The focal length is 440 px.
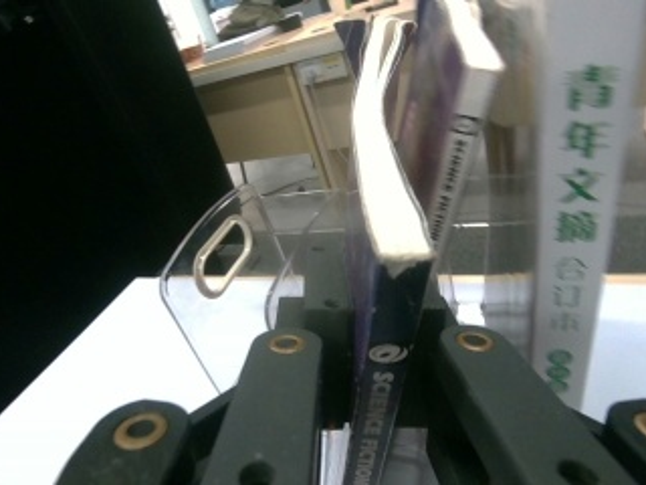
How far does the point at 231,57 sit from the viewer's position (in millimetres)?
1630

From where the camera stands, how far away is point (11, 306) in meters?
1.215

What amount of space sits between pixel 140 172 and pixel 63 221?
290 millimetres

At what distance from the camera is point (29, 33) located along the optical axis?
1212mm

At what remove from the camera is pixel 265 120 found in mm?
1727

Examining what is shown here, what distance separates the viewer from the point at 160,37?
4.199 feet

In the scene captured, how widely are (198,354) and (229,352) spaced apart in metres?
0.038

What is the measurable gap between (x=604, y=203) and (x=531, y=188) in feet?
0.055

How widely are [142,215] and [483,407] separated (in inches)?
66.86

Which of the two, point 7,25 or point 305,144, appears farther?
point 305,144

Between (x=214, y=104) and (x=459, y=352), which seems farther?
(x=214, y=104)

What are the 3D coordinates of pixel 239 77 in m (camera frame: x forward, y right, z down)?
(1.645, -0.316, -0.620)

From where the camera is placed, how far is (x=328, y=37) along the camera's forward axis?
144.1 cm

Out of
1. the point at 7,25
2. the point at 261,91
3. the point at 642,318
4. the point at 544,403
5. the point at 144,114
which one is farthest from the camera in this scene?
the point at 261,91

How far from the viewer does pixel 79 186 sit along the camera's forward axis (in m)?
1.378

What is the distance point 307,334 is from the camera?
0.247ft

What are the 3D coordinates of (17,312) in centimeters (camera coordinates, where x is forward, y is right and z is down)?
(123.0, -87.5, 19.9)
